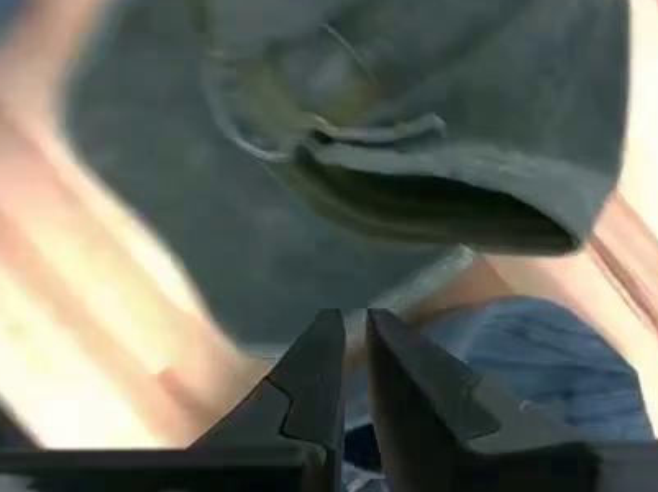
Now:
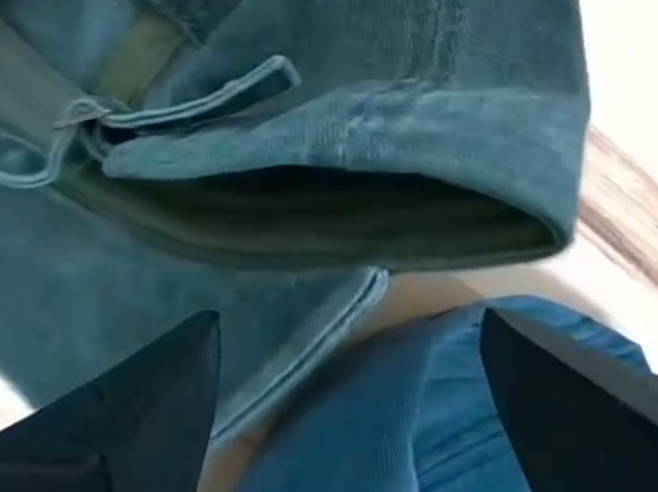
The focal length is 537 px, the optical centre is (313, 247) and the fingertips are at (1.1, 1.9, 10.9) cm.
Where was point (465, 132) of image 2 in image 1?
[536, 179]
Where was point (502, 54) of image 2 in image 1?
[568, 145]
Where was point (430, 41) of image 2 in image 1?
[528, 128]
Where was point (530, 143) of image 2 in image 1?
[575, 195]
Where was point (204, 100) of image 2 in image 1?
[387, 132]
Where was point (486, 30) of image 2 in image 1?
[564, 129]
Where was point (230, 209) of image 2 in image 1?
[378, 200]
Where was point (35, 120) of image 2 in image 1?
[275, 123]
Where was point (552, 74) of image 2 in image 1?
[595, 162]
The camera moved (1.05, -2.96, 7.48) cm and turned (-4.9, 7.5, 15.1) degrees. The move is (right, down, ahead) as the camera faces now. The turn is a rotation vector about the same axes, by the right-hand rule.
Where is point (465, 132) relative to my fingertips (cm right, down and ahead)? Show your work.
Same point in image 1: (536, 179)
Lens distortion: small
Without the rotation = (536, 179) rotated by (4.9, -7.5, -15.1) degrees = (431, 90)
Parallax in y = 90 − 132 = -42 px
Pixels from centre = 90 − 247 = -157 px
Depth = (focal length × move down − pixels from centre × move ahead) / parallax = (537 × (-2.96) − (-157) × 7.48) / (-42) = (-1589.52 − (-1174.36)) / (-42) = -415.16 / (-42) = 9.9 cm
Right of the camera = (x − centre x) × depth / focal length = (465 − 313) × 9.9 / 537 = 2.8 cm
Down from the camera = (y − centre y) × depth / focal length = (132 − 247) × 9.9 / 537 = -2.1 cm
Offset = (right, down, depth) − fingertips = (2.8, -2.1, 9.9) − (1.1, 1.9, 10.9) = (1.7, -4.0, -1.0) cm
If I closed now, would that point be between the fingertips? no
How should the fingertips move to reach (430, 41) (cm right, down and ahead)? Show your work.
Same point in image 1: (528, 128)
Lens distortion: small, but the point shifts too little to triangulate reliably
Estimated depth ≈ 12.0 cm
Right of the camera = (x − centre x) × depth / focal length = (430 − 313) × 12.0 / 537 = 2.6 cm
Down from the camera = (y − centre y) × depth / focal length = (41 − 247) × 12.0 / 537 = -4.6 cm
Offset = (right, down, depth) − fingertips = (2.6, -4.6, 12.0) − (1.1, 1.9, 10.9) = (1.5, -6.5, 1.1) cm
If I closed now, would that point be between the fingertips? no
